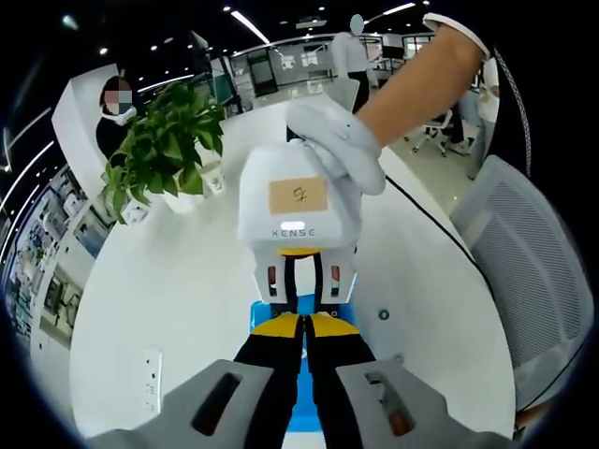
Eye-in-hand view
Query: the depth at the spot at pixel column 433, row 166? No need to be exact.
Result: Approximately 169cm.
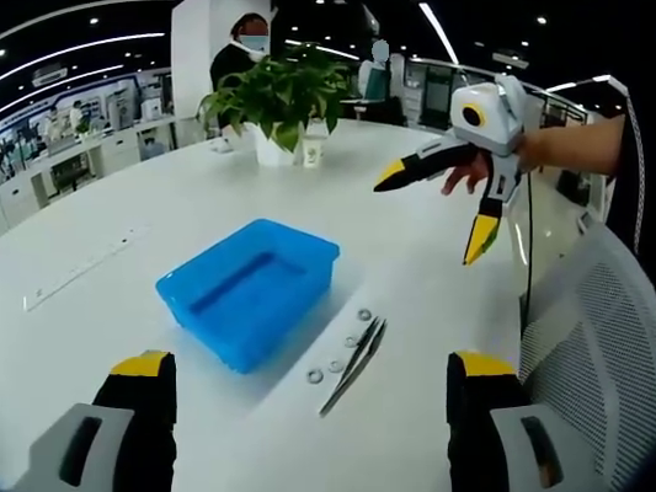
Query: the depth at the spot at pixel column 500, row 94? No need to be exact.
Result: Approximately 18cm.
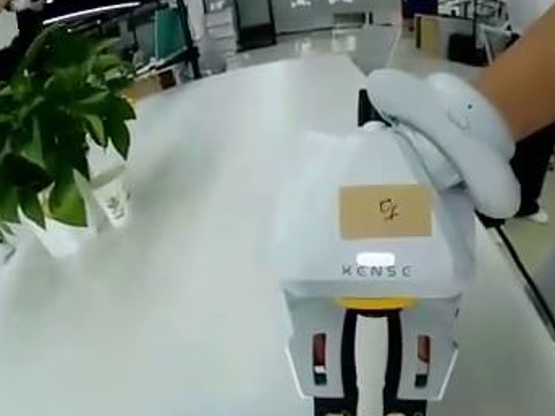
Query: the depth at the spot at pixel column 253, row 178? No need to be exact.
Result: Approximately 56cm.
